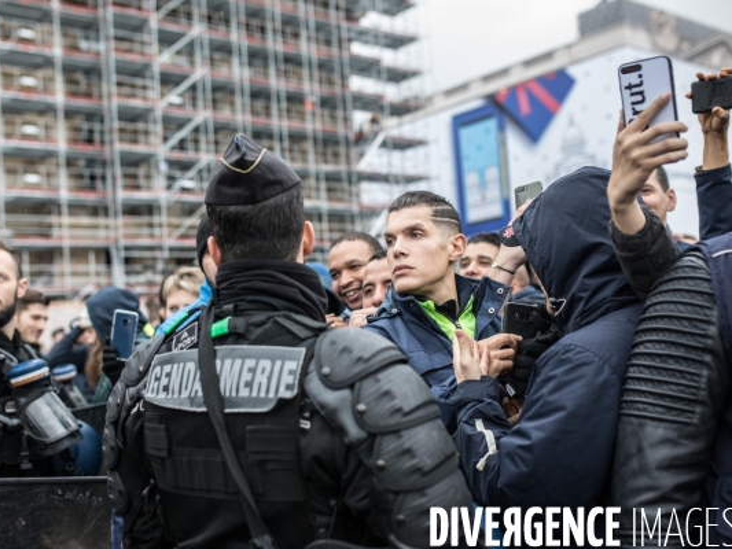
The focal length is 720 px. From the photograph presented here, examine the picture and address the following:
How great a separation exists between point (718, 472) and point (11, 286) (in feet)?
10.9

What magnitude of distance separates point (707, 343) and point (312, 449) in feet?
2.80

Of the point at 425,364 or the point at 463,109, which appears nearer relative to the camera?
the point at 425,364

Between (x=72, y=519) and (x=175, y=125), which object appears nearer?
(x=72, y=519)

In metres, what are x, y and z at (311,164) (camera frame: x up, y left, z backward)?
(4.91, 2.44, -32.13)

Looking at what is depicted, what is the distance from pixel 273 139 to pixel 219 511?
3094 centimetres

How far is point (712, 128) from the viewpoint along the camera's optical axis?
6.92 feet

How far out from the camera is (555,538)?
1713 millimetres

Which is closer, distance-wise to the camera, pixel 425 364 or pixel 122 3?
pixel 425 364

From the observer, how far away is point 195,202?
2896cm

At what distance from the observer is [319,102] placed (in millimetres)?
33435

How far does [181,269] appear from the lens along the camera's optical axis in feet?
14.7

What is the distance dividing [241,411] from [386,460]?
346 mm

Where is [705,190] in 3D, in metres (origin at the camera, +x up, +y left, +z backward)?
(0.30, -1.19, -2.53)

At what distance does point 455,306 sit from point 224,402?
1399 mm

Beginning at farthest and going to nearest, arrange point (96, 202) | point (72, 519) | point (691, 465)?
point (96, 202)
point (72, 519)
point (691, 465)

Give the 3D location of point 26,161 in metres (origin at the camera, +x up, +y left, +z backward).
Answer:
(4.07, 12.17, -26.07)

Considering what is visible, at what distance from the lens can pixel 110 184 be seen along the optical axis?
88.0 ft

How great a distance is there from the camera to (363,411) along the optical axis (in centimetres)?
148

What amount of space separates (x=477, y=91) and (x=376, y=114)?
558 centimetres

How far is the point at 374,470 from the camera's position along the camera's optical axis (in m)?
1.46

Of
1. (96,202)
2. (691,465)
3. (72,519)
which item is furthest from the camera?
(96,202)

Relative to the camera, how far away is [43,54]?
82.9 feet
